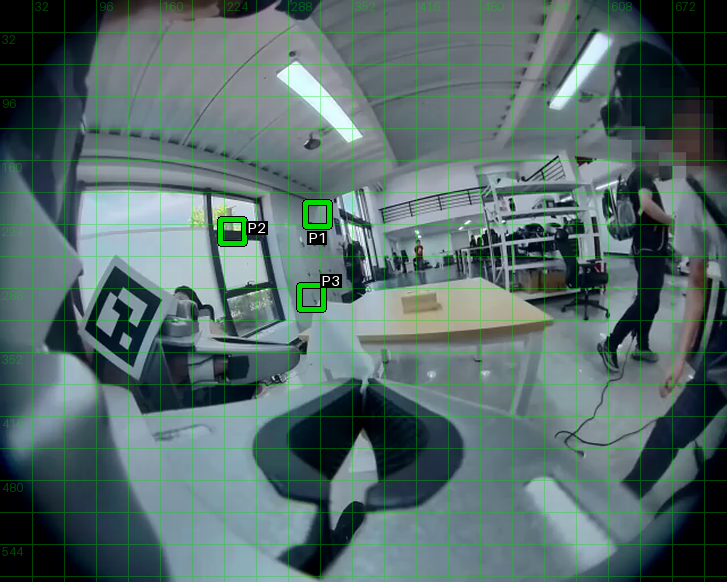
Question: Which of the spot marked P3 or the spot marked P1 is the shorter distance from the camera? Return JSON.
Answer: {"answer": "spot marked P3"}

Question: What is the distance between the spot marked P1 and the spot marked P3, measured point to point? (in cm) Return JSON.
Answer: {"answer_cm": 204}

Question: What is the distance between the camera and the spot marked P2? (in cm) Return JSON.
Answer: {"answer_cm": 204}

